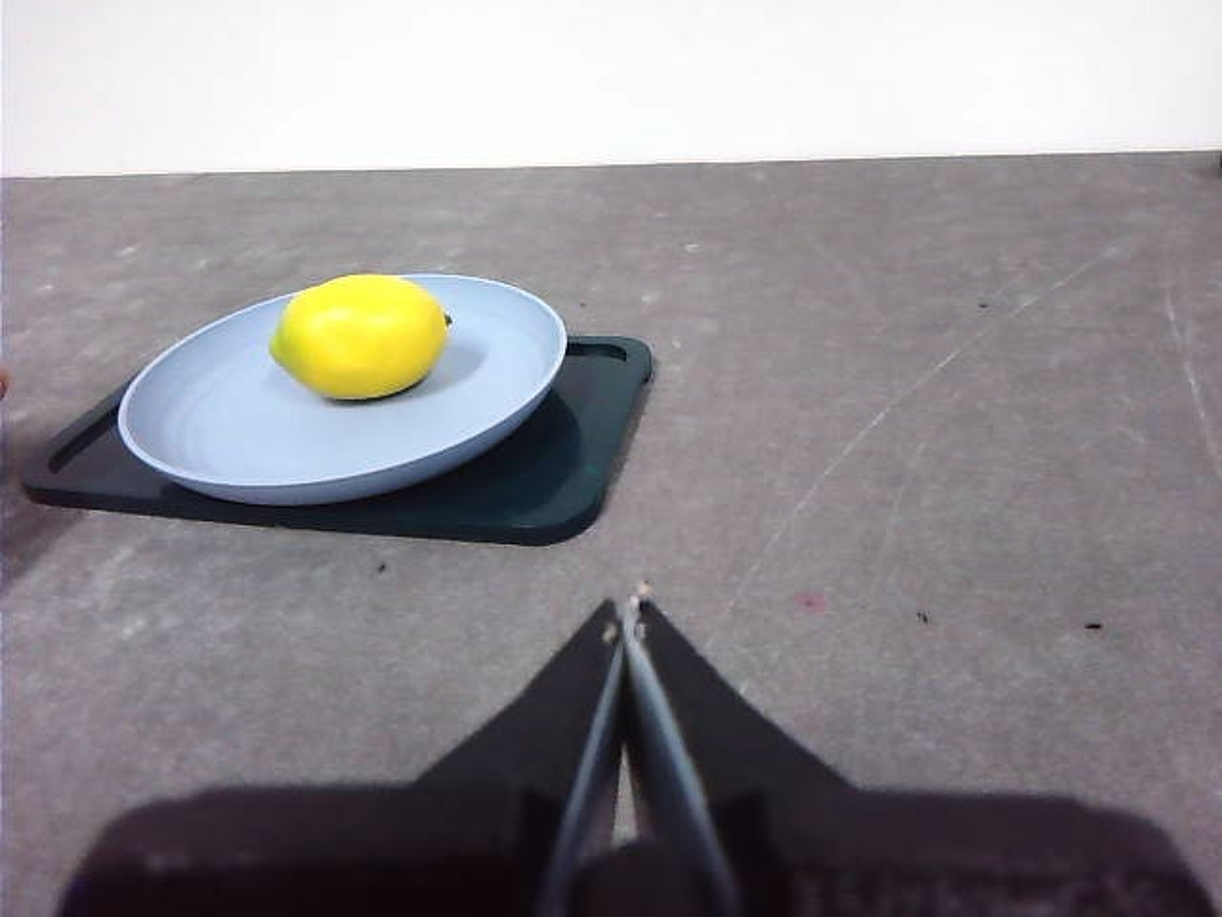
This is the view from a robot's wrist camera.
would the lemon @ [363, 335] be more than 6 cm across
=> yes
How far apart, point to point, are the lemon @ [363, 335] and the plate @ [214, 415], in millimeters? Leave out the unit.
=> 88
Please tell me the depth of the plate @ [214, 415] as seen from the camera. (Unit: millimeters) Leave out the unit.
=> 406
